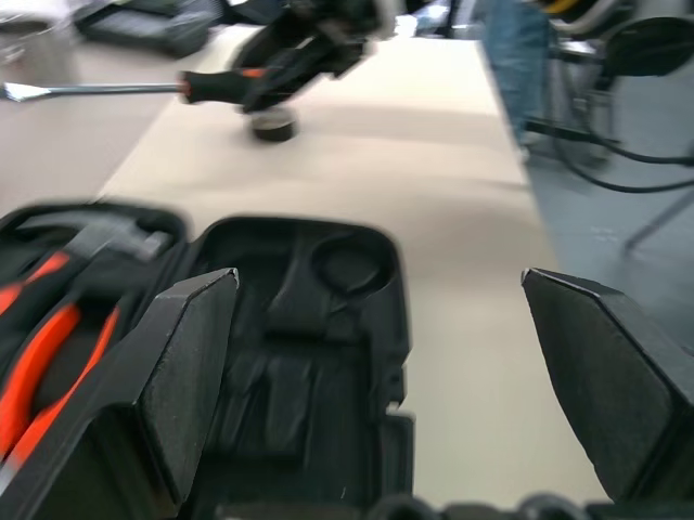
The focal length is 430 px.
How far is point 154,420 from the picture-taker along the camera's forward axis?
61mm

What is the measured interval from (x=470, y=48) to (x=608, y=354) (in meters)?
0.657

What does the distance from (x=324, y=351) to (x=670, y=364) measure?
199mm

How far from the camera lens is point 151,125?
17.89 inches

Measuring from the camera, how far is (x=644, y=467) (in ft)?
0.210

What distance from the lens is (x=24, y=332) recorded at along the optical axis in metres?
0.237

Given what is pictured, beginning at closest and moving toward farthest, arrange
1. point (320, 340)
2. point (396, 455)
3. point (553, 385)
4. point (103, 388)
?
point (103, 388), point (553, 385), point (396, 455), point (320, 340)

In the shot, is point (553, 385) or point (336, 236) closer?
point (553, 385)

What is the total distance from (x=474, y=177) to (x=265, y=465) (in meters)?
0.305

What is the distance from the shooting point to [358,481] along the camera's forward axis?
0.653 feet

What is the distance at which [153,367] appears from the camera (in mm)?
63

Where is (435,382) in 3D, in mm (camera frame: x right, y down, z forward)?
(52, 71, 249)

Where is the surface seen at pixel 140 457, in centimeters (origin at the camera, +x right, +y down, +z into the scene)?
(-3.0, 2.9, 6.2)

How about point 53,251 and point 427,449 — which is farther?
point 53,251

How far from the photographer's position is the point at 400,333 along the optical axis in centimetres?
24.4

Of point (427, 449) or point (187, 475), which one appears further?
point (427, 449)

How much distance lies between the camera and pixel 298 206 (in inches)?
14.16

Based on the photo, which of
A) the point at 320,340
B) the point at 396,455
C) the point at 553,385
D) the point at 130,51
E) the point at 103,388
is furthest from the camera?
the point at 130,51

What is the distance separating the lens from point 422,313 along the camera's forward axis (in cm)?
28.4

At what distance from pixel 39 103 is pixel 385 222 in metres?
0.434

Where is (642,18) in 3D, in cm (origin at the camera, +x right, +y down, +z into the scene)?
(20.1, -16.5, 28.7)

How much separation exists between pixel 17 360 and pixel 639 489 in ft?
0.884

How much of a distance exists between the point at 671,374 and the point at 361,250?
24.2 centimetres
